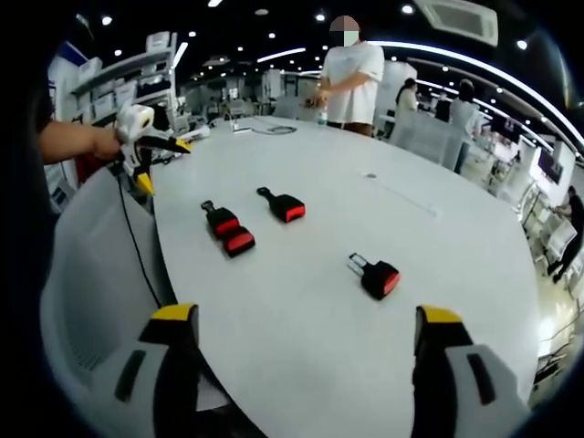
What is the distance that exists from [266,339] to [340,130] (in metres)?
1.312

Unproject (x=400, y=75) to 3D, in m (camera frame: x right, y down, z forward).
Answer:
(2.374, -3.437, 3.033)

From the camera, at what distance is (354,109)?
114.1 centimetres

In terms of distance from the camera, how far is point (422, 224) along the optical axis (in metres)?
0.395

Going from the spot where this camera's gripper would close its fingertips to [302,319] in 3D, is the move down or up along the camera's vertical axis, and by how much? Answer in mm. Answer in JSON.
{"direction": "down", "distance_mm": 64}

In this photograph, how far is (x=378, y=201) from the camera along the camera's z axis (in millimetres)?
464

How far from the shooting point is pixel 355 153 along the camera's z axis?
773mm

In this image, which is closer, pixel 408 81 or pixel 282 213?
pixel 282 213

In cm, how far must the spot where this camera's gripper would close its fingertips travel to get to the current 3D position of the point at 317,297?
13.9

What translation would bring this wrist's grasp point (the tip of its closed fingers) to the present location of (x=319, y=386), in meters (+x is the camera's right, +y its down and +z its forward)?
(0.020, 0.121, 0.031)

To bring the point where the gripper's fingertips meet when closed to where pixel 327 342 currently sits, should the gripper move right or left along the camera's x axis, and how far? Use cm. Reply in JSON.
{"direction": "right", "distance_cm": 3.1}

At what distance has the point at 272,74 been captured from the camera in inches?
178.26

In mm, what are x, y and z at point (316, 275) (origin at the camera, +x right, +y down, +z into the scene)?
(27, 80, 286)

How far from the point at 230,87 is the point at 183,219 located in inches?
240.54

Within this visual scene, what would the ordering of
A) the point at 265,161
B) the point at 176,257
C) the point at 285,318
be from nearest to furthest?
the point at 285,318 → the point at 176,257 → the point at 265,161

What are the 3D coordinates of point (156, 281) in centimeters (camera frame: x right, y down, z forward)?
(-24.6, 10.2, 25.7)

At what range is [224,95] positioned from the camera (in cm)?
450.3

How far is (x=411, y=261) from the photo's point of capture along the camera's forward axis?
0.307 m

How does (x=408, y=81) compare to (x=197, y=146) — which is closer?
(x=197, y=146)

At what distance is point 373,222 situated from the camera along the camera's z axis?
1.295 feet

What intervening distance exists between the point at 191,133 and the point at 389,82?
4.612 m

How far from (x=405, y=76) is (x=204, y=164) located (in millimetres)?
4856

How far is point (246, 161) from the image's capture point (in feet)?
2.131

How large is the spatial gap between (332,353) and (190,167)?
728 mm

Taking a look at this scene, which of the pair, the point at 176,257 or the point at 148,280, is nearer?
the point at 148,280

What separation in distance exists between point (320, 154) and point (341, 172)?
0.183m

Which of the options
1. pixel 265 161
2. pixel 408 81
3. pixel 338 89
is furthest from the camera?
pixel 408 81
